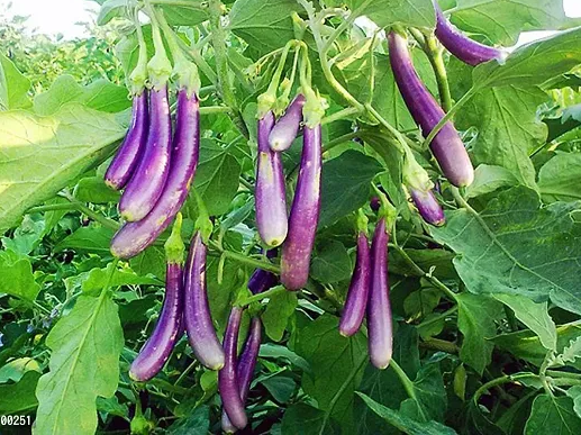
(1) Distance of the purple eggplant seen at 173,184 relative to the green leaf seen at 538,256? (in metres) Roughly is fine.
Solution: Approx. 0.39 metres.
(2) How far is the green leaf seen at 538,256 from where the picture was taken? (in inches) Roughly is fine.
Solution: Approx. 48 inches.
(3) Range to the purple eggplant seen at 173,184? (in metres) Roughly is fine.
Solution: Approx. 1.16 metres.
